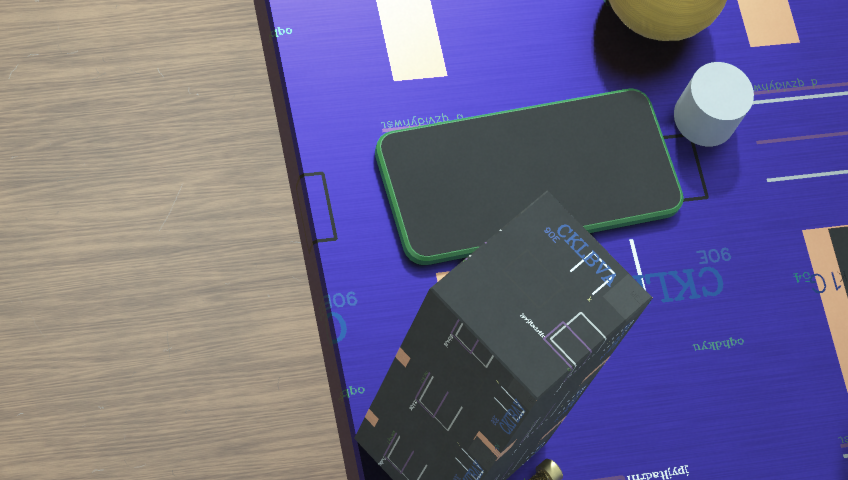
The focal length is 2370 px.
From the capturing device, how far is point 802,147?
122.6 centimetres

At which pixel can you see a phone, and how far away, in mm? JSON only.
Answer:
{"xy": [522, 160], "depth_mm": 1182}

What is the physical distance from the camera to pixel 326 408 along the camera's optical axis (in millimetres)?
1956

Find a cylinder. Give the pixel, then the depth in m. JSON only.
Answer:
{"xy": [713, 104], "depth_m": 1.190}

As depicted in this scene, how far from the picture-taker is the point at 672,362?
116.2 centimetres

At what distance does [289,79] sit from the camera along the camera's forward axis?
1185 mm

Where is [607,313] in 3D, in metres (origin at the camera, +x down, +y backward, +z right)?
(0.030, -0.958, 0.074)

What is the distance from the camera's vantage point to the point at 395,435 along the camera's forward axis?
1073 mm

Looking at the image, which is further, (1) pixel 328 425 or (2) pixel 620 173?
(1) pixel 328 425

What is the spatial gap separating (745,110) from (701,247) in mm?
72

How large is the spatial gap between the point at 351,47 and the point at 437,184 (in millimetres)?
88

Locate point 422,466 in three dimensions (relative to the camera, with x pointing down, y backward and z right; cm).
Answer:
(10.2, -107.1, -0.1)

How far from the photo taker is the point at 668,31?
120.1cm

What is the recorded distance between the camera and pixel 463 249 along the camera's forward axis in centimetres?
115.6

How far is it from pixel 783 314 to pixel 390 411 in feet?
0.77

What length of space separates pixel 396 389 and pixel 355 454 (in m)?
0.09

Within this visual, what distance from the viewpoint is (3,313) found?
1.94 m

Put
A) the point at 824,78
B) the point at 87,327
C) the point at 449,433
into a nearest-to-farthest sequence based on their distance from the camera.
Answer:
the point at 449,433, the point at 824,78, the point at 87,327

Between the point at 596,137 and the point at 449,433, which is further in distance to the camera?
the point at 596,137
